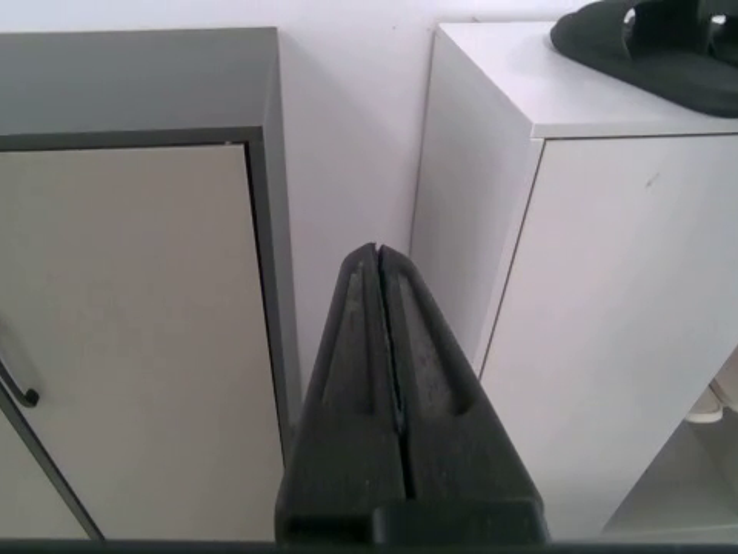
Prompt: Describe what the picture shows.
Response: A black gripper is in front of a grey-framed cabinet with a pale door on the left and a white cabinet on the right with a dark object on top.

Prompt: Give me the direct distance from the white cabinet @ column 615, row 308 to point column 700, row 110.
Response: ~6 in

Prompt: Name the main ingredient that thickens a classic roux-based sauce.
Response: Flour

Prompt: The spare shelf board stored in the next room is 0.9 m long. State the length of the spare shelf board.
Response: The spare shelf board is 0.9 m long.

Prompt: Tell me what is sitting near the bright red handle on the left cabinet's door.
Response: The handle is black, not red.

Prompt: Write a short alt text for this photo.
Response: A closed black gripper points toward the gap between two cabinets against a white wall.

